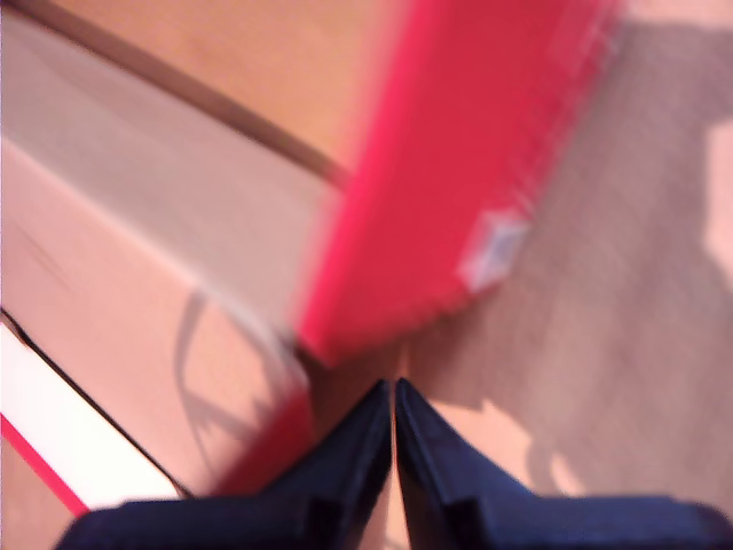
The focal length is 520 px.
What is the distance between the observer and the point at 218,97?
24.6cm

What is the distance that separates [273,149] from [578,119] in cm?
13.0

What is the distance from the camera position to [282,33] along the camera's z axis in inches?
8.79

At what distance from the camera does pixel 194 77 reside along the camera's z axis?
25.1 centimetres

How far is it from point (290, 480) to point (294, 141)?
17.3 cm

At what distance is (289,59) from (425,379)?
14.8 cm

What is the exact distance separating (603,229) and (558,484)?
0.093 m

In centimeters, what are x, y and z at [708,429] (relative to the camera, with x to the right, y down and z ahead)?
(10.3, 4.5, 16.4)

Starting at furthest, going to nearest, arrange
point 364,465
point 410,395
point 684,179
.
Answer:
point 684,179
point 410,395
point 364,465

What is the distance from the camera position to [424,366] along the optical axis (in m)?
0.209

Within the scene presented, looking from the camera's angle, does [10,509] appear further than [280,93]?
Yes

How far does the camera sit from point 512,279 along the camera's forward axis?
0.188 meters

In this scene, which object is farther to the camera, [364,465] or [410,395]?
[410,395]

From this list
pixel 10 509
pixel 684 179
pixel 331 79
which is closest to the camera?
pixel 684 179

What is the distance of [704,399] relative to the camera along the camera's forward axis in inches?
6.42

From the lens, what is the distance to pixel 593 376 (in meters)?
0.178

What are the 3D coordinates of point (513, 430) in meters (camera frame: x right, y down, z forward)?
(0.050, 0.054, 0.195)

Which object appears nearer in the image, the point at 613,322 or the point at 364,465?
the point at 364,465

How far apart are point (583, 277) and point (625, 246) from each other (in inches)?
0.64

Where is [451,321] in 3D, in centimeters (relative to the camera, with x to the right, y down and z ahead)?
(2.8, 1.4, 20.1)

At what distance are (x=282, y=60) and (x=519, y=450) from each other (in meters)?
0.188

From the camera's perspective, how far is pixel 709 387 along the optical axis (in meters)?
0.162

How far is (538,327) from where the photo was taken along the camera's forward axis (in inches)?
7.30
